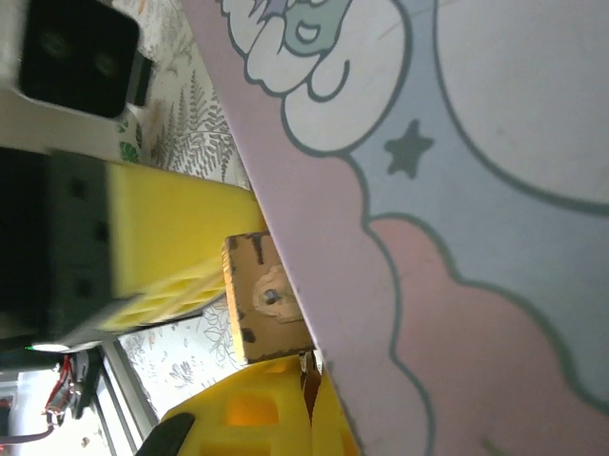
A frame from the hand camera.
Input: Is the brass padlock at (265, 300) inside 0.01 metres of the manipulator's finger tips?
Output: no
